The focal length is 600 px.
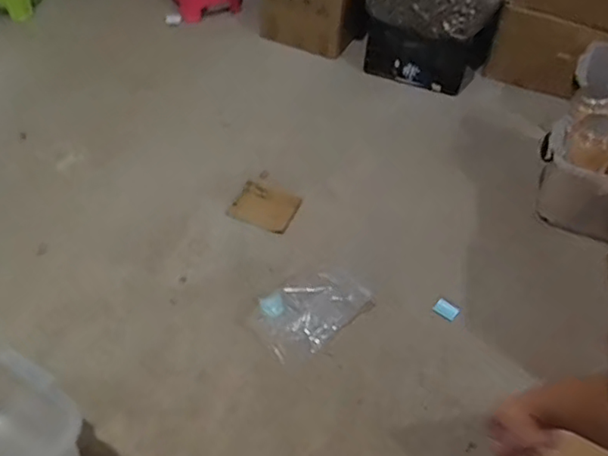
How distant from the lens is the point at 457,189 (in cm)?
187.8

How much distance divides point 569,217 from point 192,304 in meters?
1.093

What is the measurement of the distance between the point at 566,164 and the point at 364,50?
876 mm

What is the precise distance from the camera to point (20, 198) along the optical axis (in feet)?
6.005

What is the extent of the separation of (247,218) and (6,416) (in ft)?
2.596

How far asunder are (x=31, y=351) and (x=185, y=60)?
136.3 cm

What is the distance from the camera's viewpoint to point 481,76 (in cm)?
208.2

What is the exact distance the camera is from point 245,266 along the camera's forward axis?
1.645m

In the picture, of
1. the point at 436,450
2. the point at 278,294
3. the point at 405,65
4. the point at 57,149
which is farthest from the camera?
the point at 405,65

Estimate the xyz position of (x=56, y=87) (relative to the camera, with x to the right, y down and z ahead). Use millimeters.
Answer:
(-940, -533, 2262)

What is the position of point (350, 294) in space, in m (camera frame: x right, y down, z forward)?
(0.120, 0.173, 1.537)

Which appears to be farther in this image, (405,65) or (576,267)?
(405,65)

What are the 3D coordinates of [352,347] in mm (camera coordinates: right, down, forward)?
(120, 299, 1486)

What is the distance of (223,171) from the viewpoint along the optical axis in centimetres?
185.8

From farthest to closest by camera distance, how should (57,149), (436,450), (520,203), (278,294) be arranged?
1. (57,149)
2. (520,203)
3. (278,294)
4. (436,450)

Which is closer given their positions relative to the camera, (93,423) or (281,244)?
(93,423)

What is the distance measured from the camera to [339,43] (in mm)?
2170

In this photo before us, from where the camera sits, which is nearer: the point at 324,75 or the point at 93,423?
the point at 93,423

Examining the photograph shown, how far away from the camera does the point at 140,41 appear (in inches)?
95.04

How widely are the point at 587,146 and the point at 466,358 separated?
2.160 feet

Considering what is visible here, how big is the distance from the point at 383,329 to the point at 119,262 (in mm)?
754

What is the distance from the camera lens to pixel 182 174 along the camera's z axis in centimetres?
187.5

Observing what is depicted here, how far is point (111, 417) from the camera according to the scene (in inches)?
53.78
